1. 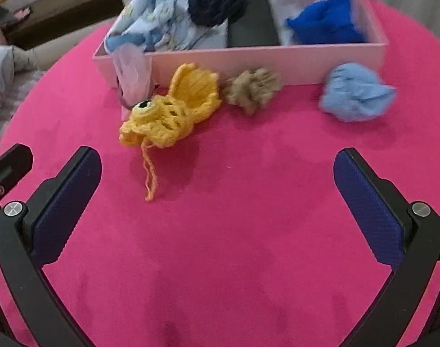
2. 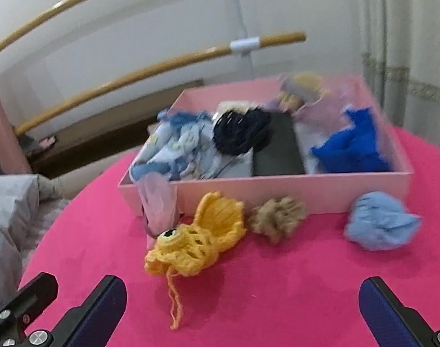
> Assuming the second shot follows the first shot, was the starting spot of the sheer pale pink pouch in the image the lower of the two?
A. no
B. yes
A
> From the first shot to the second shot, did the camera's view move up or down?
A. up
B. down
A
